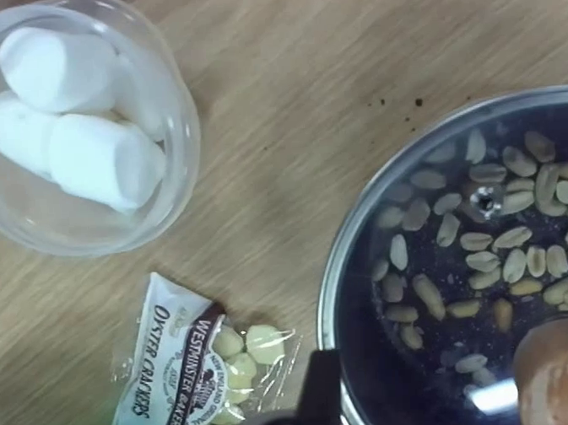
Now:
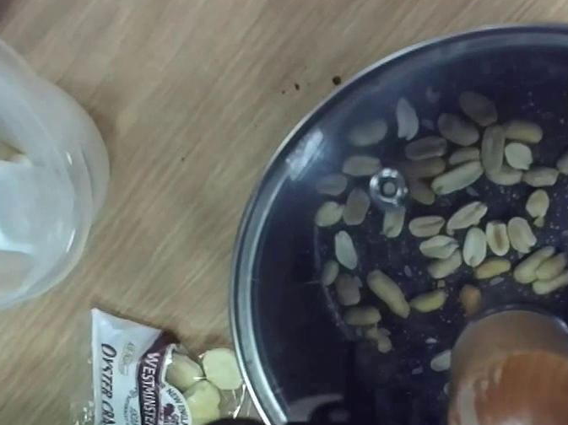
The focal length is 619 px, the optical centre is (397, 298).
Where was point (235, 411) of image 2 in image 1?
[265, 387]
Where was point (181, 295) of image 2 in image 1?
[237, 271]
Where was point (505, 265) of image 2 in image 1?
[537, 286]
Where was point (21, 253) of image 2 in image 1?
[126, 211]
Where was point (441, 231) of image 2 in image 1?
[488, 248]
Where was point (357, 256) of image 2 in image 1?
[407, 259]
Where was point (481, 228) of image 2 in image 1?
[523, 250]
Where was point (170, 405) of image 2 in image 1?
[211, 371]
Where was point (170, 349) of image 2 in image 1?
[221, 319]
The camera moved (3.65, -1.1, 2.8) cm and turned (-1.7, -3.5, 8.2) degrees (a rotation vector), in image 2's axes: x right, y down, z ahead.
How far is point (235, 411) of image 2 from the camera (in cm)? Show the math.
Match in image 1: (265, 387)
Lens distortion: small
Without the rotation = (265, 387) rotated by (1.7, 3.5, -8.2) degrees = (317, 383)
Shift in x = 317 - 235 = 82 px
Pixels from centre = 317 - 397 = -80 px
Depth = (focal length * move right - pixels from centre * move ahead) / shift = (619 * 3.65 - (-80) * 2.8) / 82 = (2259.35 - (-224)) / 82 = 2483.35 / 82 = 30.3 cm
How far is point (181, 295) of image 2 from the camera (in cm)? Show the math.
Match in image 1: (237, 271)
Lens distortion: small
Without the rotation = (237, 271) rotated by (1.7, 3.5, -8.2) degrees = (273, 273)
Shift in x = 273 - 181 = 92 px
Pixels from centre = 273 - 397 = -124 px
Depth = (focal length * move right - pixels from centre * move ahead) / shift = (619 * 3.65 - (-124) * 2.8) / 92 = (2259.35 - (-347.2)) / 92 = 2606.55 / 92 = 28.3 cm
